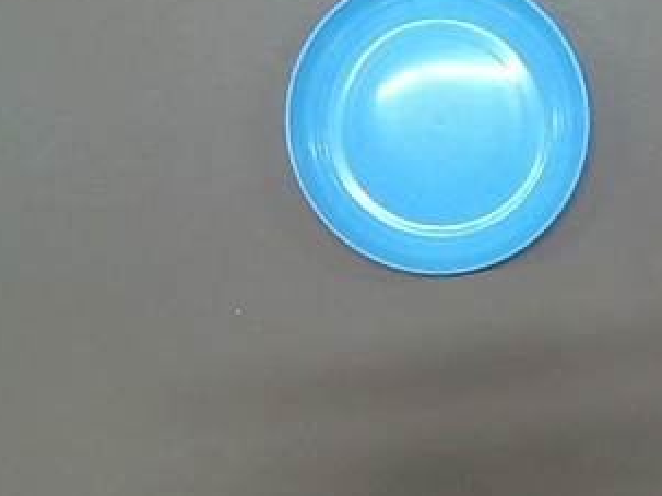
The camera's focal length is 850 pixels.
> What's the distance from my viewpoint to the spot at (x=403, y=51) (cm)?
Around 56.2 cm.
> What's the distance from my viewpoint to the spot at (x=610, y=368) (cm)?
Around 56.3 cm.
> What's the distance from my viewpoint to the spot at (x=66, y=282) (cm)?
Around 62.9 cm.
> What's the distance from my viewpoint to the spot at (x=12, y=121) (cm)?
Around 62.4 cm.
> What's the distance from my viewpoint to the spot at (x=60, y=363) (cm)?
Around 63.7 cm.
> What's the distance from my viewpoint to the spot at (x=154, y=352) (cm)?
Around 62.3 cm.
